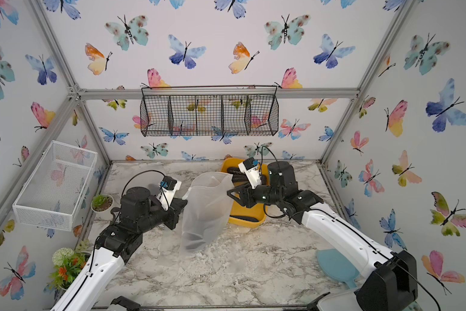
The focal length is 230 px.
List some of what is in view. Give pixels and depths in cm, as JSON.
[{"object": "potted orange flower plant", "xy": [67, 264], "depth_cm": 69.7}]
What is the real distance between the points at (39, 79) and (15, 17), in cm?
17.2
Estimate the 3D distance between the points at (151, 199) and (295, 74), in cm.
77.6
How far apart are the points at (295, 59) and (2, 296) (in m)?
1.228
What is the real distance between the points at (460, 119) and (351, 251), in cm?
49.0
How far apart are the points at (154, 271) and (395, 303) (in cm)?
71.3
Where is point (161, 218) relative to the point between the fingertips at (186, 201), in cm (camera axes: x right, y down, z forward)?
-6.3, 3.9, -10.1
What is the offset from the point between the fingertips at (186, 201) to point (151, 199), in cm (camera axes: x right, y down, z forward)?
-7.5, -1.7, -16.2
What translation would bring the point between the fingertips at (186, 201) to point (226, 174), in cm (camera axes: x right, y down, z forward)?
13.4, -8.9, 8.5
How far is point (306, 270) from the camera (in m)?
0.866
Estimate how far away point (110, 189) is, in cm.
111.4
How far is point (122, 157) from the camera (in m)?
1.250
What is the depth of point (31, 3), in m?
0.708
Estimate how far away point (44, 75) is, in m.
0.808
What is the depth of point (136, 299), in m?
0.811
